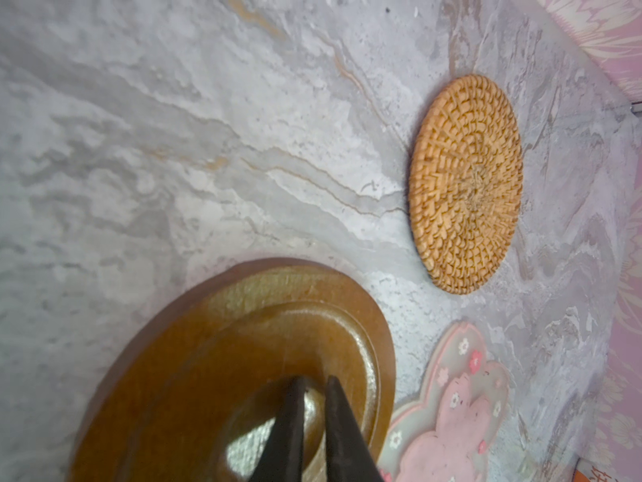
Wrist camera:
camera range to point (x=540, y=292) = 238 mm.
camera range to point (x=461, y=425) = 178 mm.
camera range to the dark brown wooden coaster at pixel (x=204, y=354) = 72 mm.
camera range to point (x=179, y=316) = 68 mm.
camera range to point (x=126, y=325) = 69 mm.
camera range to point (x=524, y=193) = 197 mm.
